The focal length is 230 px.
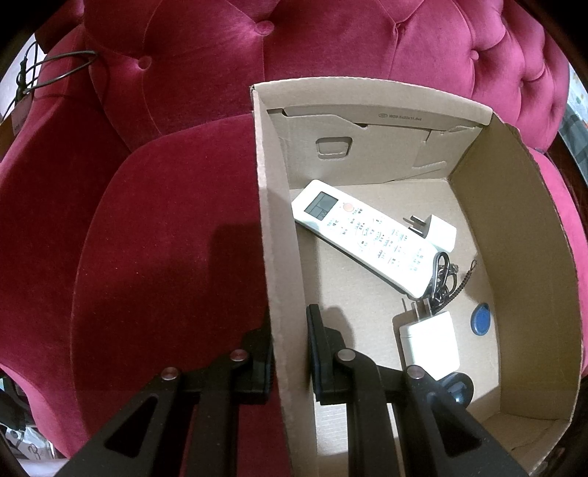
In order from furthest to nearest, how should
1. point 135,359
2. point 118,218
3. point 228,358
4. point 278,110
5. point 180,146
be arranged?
point 180,146, point 118,218, point 135,359, point 278,110, point 228,358

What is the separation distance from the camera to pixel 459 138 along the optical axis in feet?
0.483

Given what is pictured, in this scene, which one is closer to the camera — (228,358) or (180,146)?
(228,358)

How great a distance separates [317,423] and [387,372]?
4.34 inches

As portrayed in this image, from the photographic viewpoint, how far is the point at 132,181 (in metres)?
0.251

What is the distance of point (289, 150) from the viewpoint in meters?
0.166

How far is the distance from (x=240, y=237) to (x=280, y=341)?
14.6 centimetres

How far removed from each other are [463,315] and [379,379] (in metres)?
0.161

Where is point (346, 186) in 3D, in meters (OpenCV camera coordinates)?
(0.057, -0.066, 0.210)

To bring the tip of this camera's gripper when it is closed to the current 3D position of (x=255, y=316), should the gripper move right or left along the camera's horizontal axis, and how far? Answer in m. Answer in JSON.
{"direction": "left", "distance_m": 0.025}

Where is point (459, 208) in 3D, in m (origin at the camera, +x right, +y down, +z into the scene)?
(0.189, -0.050, 0.195)

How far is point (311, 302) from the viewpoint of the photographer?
0.566 ft

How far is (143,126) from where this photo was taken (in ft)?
0.898

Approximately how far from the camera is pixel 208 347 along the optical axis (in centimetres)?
16.0

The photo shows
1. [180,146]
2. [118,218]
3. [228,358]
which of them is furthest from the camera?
[180,146]

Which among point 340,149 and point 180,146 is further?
point 180,146

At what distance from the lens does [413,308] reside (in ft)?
0.536

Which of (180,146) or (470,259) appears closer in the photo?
(470,259)

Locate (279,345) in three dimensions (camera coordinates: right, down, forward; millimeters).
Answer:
(-3, 27, 63)

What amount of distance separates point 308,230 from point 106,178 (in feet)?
1.089

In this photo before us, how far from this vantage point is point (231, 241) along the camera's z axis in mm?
197

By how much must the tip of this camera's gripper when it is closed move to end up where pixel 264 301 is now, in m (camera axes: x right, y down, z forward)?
(-0.019, 0.003, 0.043)

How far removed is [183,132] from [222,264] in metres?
0.248

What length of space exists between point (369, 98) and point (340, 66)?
0.607 ft

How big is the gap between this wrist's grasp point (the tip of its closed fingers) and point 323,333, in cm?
4.2

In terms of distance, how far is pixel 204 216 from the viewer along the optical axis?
0.211 metres

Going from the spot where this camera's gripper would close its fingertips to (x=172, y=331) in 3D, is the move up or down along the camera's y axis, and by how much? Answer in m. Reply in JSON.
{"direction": "down", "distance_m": 0.032}
